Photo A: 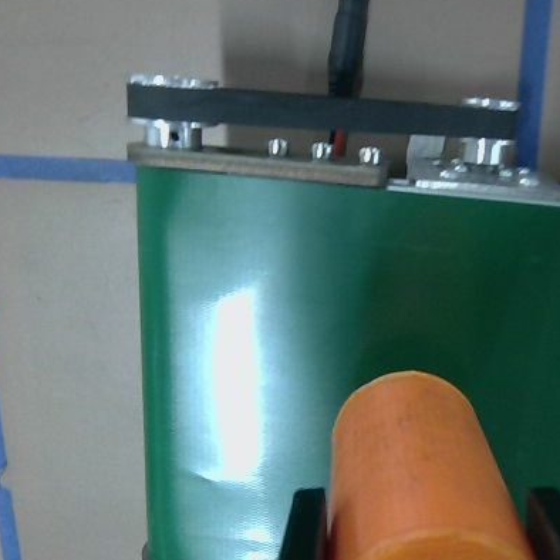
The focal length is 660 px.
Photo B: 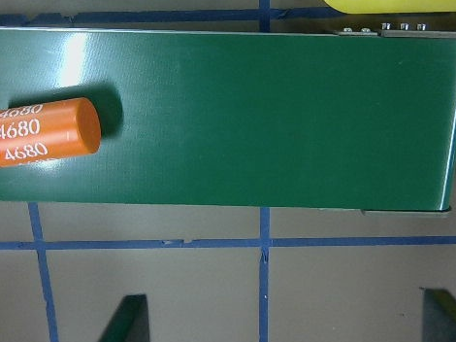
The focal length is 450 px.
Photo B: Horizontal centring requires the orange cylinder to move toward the right.
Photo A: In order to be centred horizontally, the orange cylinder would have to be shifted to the left.
